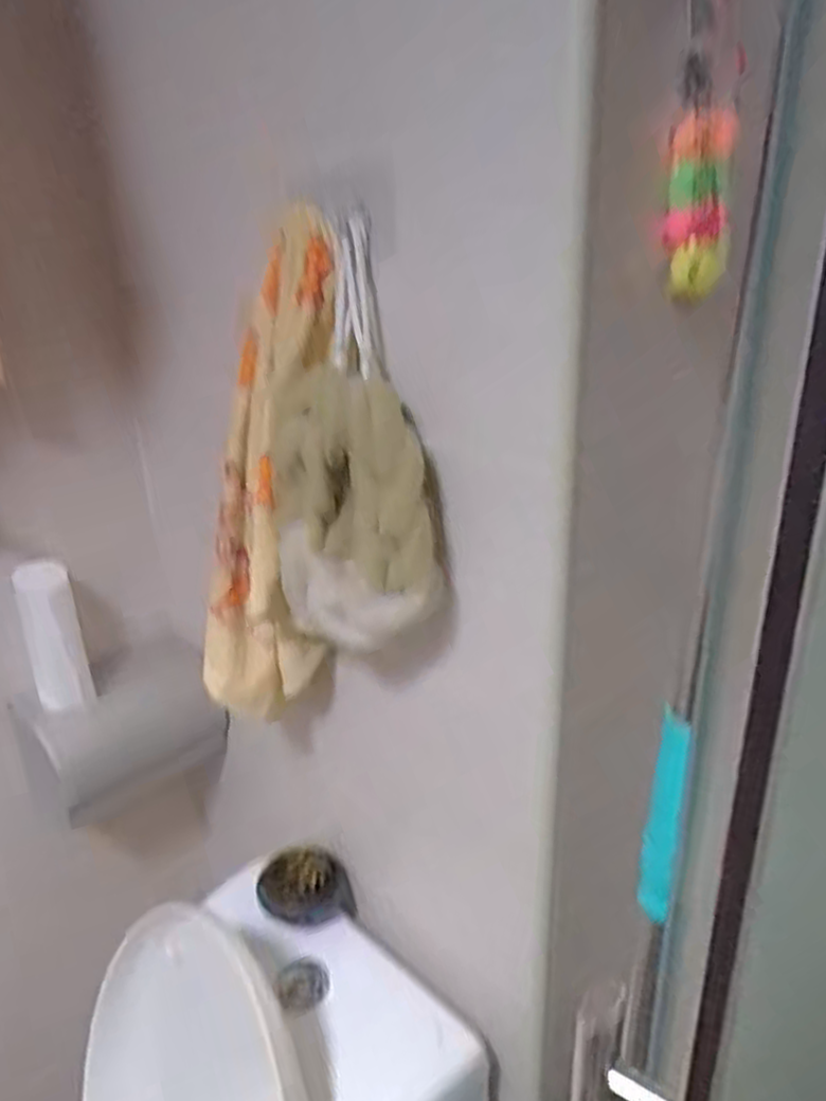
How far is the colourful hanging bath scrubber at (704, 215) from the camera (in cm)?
50.7
